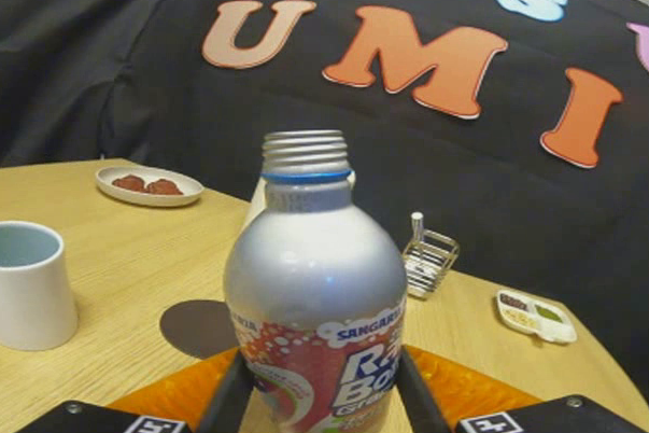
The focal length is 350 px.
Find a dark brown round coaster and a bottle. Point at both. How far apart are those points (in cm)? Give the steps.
Dark brown round coaster: pixel (196, 320), depth ≈ 27.7 cm
Bottle: pixel (315, 288), depth ≈ 9.8 cm
Difference in the image plane ≈ 12.1 cm
Depth difference = 27.7 - 9.8 = 17.9 cm
Distance = √(difference in the image plane² + depth difference²) = √(12.1² + 17.9²) = 21.6 cm
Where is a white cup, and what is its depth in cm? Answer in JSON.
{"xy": [18, 290], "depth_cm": 13.9}
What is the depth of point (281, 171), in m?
0.10
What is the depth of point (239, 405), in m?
0.12
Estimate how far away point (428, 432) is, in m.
0.09
